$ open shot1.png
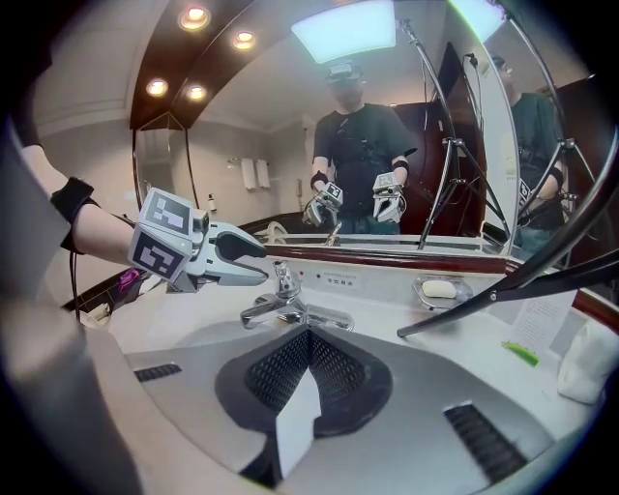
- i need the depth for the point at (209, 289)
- Depth: 48.3cm.
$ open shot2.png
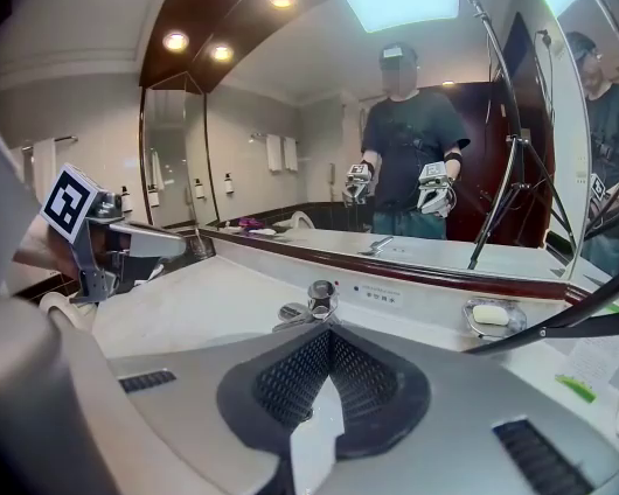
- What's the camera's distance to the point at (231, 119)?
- I'd say 131.4cm.
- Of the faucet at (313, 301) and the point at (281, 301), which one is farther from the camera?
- Farther: the point at (281, 301)
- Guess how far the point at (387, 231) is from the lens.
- That's 87.5cm.
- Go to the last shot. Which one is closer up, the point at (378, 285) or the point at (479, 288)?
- The point at (479, 288).
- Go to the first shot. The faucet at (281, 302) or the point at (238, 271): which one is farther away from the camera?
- The faucet at (281, 302) is the more distant one.
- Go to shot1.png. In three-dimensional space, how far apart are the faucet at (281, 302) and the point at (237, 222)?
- Looks like 158.0cm.
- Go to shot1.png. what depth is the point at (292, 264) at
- Maybe 40.6cm.
